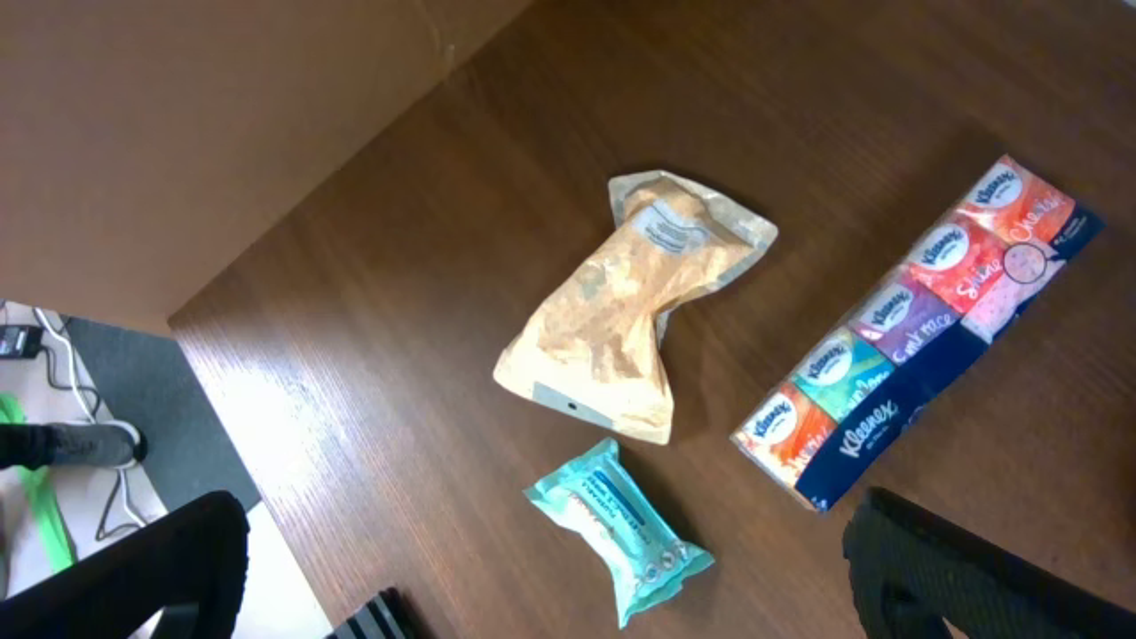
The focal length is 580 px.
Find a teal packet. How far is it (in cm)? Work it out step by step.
Location: (586, 496)
Endpoints: (571, 459), (669, 597)
Apparent size = √((669 − 571)² + (597 − 459)²) = 169 px
True size ≈ 11.5 cm
Depth = focal length × true size / apparent size = 580 × 11.5 / 169 = 39.5 cm
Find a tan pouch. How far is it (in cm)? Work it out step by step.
Location: (577, 364)
Endpoints: (574, 416), (697, 184)
Apparent size = √((697 − 574)² + (416 − 184)²) = 263 px
True size ≈ 21.5 cm
Depth = focal length × true size / apparent size = 580 × 21.5 / 263 = 47.4 cm
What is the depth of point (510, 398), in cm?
47.9
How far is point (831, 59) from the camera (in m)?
0.488
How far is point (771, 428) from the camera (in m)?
0.379
